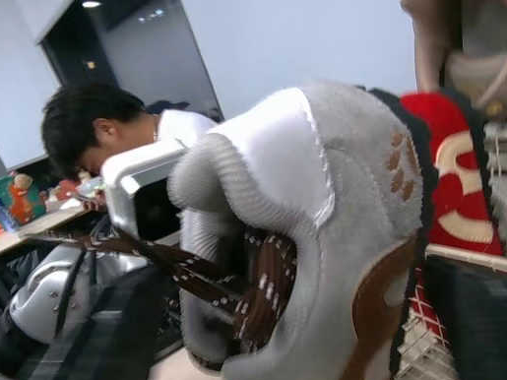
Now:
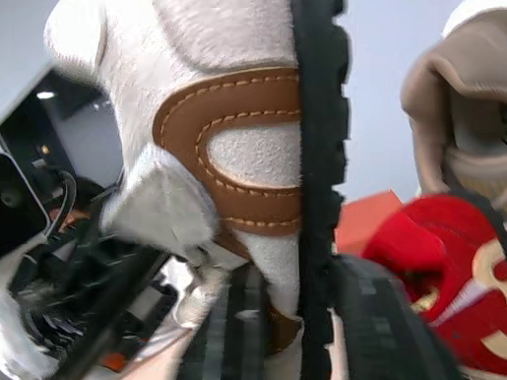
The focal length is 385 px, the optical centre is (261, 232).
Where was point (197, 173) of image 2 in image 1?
moved
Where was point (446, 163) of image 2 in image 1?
[445, 68]
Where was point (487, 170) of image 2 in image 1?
[477, 72]
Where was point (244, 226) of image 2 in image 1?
moved
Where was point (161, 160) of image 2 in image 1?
moved
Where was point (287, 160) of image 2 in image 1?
moved
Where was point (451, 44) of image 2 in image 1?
out of view
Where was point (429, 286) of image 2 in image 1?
hidden
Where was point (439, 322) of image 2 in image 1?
hidden
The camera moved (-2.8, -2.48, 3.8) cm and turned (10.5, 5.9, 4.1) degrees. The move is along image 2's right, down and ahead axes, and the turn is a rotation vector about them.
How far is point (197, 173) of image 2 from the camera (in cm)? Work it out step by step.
Match in image 1: it moved, so can't triangulate
Depth ~ 8.6 cm
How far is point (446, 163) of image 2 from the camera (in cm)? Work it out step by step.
Match in image 1: (445, 68)
Lens distortion: small
Without the rotation = (445, 68) rotated by (-10.5, -5.9, -4.1) degrees = (381, 141)
Parallax in x = 381 - 446 = -65 px
Pixels from centre = 381 - 261 = 120 px
Depth = (focal length * move right - pixels from centre * move ahead) / parallax = (385 * (-2.8) - 120 * 3.8) / (-65) = (-1078 - 456) / (-65) = -1534 / (-65) = 23.6 cm
